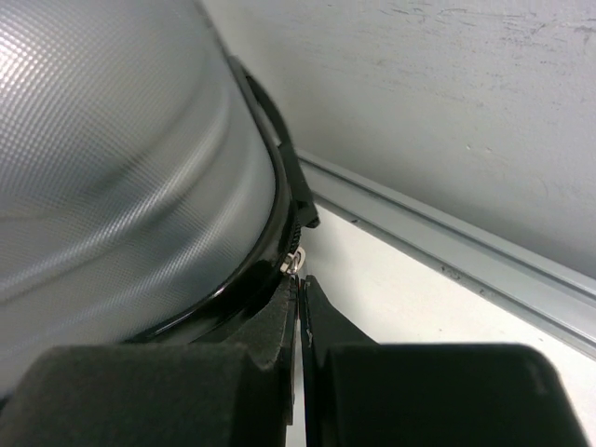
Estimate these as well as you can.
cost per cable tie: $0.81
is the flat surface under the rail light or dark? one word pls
light
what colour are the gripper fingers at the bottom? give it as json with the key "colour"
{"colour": "black"}
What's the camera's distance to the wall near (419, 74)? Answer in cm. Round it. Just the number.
24
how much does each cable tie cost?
each cable tie costs $0.81.
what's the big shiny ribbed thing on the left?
looks like a silver suitcase
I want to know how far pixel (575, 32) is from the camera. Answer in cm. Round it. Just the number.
16
